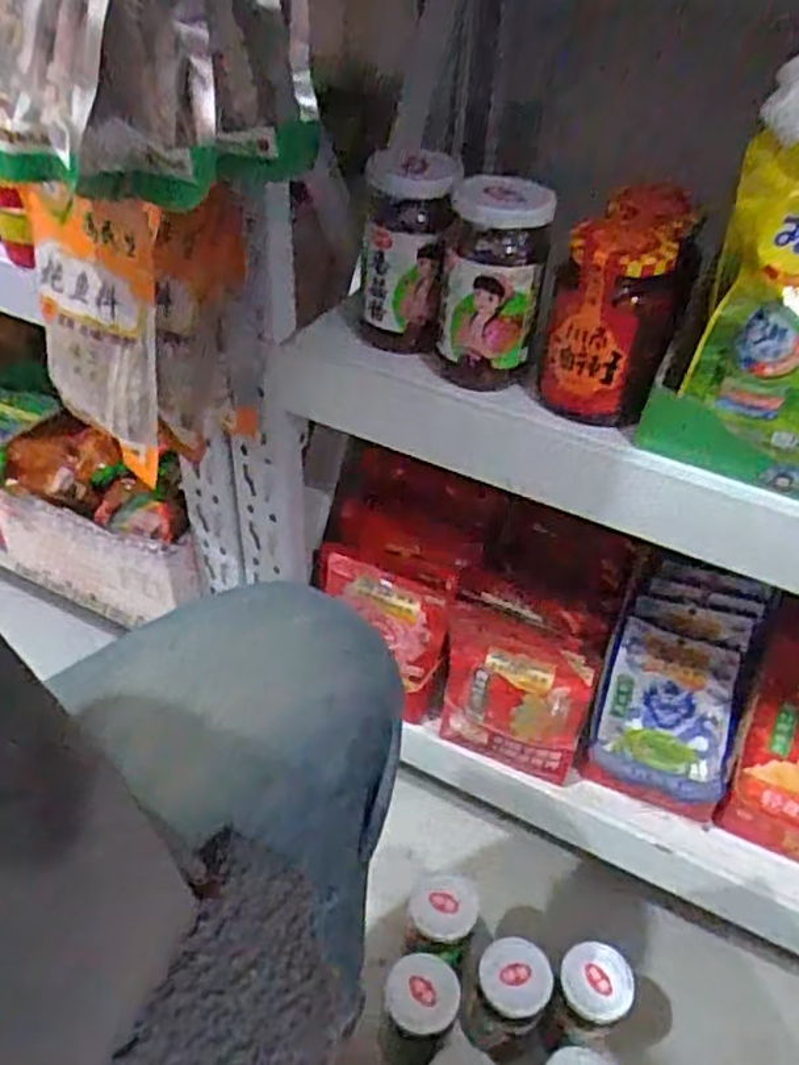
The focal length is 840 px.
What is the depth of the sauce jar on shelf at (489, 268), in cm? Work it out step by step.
Edges: (509, 176), (473, 389)
Real span: about 12.9 cm
Apparent span = sqrt((509 - 473)^2 + (389 - 176)^2) = 216 px
Depth = focal length * real span / apparent span = 840 * 12.9 / 216 = 50.2 cm
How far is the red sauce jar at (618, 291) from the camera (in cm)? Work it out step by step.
Edges: (659, 184), (574, 421)
Real span: about 14.8 cm
Apparent span = sqrt((659 - 574)^2 + (421 - 184)^2) = 252 px
Depth = focal length * real span / apparent span = 840 * 14.8 / 252 = 49.3 cm
